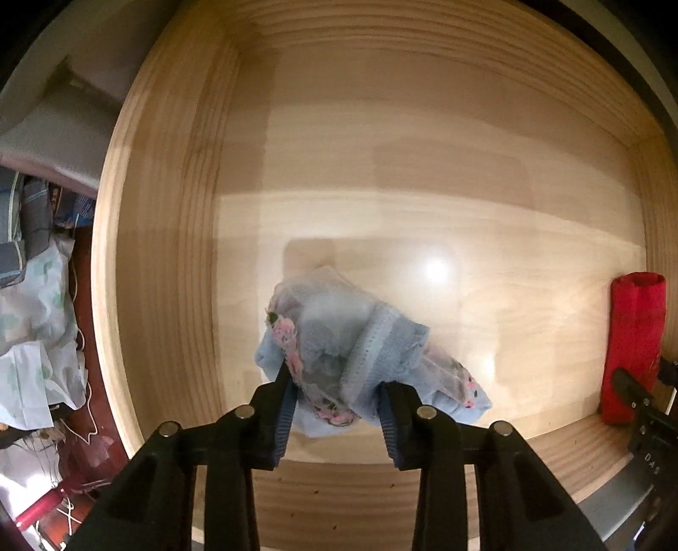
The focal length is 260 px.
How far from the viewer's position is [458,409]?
9.4cm

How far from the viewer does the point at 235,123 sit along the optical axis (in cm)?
11.9

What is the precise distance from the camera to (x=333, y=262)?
0.123m

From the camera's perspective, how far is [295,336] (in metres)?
0.096

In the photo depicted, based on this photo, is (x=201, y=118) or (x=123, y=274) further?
(x=201, y=118)

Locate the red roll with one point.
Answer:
[632,339]

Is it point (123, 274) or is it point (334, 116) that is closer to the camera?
point (123, 274)

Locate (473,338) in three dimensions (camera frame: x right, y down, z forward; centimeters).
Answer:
(7.3, 2.4, 12.2)

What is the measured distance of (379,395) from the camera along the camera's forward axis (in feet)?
0.306

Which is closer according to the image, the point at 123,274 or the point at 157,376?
the point at 123,274

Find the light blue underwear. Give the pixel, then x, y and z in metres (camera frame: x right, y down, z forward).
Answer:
(360, 356), at (0.009, 0.023, 0.091)

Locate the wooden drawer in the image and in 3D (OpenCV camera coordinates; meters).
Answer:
(161,237), at (-0.097, -0.030, 0.120)

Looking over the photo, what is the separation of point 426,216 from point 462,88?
9.4 centimetres

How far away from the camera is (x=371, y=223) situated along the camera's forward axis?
0.397ft

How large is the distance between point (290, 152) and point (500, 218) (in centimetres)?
11.7

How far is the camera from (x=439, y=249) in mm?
120

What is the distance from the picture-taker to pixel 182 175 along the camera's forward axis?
123 millimetres

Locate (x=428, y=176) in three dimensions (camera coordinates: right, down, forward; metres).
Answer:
(0.047, -0.058, 0.117)

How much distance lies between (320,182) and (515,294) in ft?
0.393

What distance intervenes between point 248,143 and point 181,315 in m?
0.103
